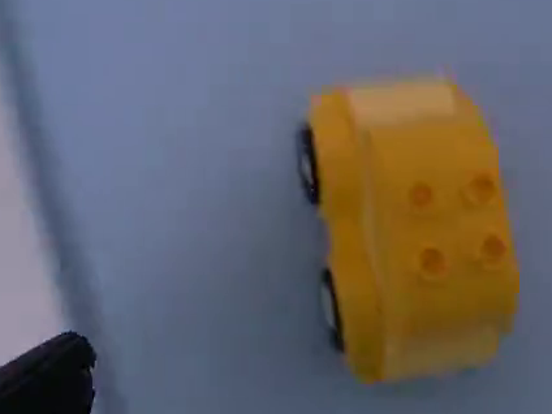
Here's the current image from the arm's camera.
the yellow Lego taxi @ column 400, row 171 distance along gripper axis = 4.4 cm.
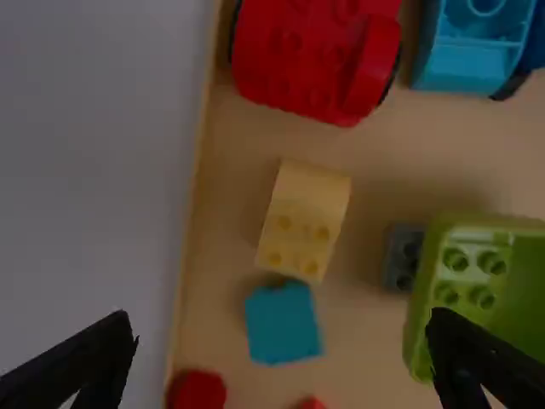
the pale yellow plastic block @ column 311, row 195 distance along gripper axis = 6.1 cm.
